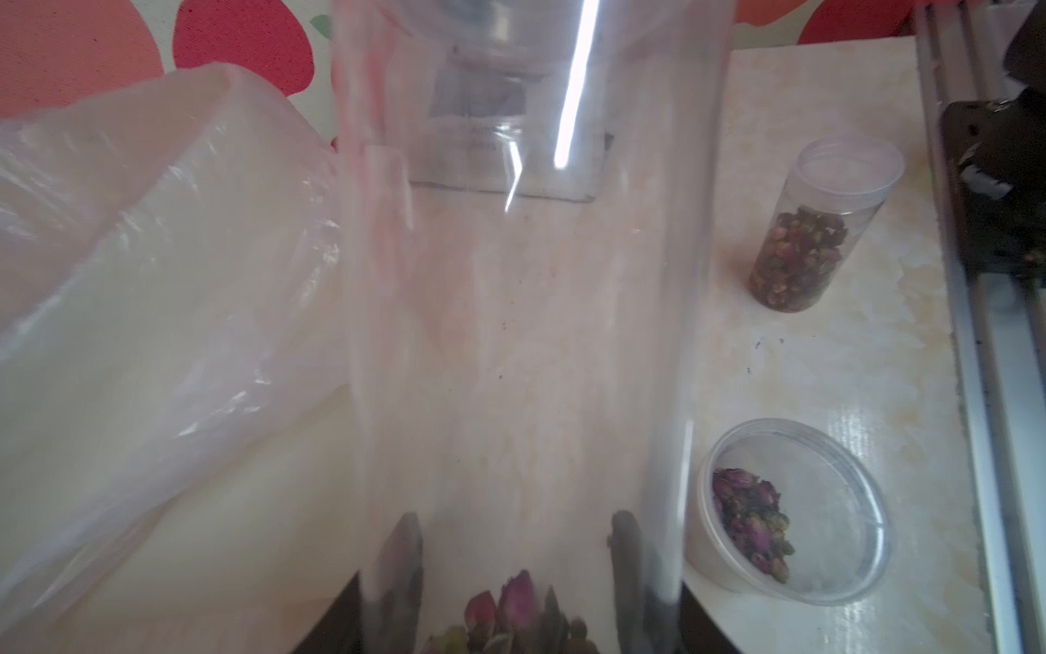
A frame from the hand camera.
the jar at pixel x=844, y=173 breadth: 6 centimetres
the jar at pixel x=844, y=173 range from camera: 23 centimetres
